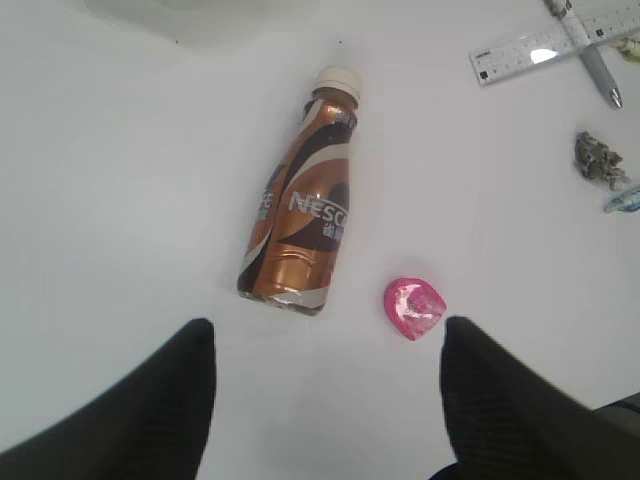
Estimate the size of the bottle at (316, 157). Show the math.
Physical size ≈ 16.1 cm
Edges: (277, 305), (341, 67)
Apparent size = √((341 - 277)² + (305 - 67)²) = 246 px
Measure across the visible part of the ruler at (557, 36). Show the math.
Physical size ≈ 2.9 cm
Edges: (553, 24), (565, 58)
Apparent size = √((565 - 553)² + (58 - 24)²) = 36 px
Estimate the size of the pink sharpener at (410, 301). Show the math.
Physical size ≈ 4.1 cm
Edges: (393, 281), (432, 327)
Apparent size = √((432 - 393)² + (327 - 281)²) = 60 px
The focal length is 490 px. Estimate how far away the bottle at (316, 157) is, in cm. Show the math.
Depth = focal length × physical size / apparent size = 490 × 16.1 / 246 = 32.1 cm
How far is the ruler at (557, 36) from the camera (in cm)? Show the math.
Depth = focal length × physical size / apparent size = 490 × 2.9 / 36 = 39.5 cm
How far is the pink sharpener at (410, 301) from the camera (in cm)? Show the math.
Depth = focal length × physical size / apparent size = 490 × 4.1 / 60 = 33.5 cm
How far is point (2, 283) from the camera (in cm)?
31.9
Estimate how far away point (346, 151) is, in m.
0.32
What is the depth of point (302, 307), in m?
0.29
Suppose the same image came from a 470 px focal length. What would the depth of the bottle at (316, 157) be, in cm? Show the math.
Depth = focal length × physical size / apparent size = 470 × 16.1 / 246 = 30.8 cm
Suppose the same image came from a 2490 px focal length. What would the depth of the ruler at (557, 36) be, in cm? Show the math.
Depth = focal length × physical size / apparent size = 2490 × 2.9 / 36 = 200.6 cm
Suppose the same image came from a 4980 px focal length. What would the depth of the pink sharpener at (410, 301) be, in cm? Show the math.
Depth = focal length × physical size / apparent size = 4980 × 4.1 / 60 = 340.3 cm
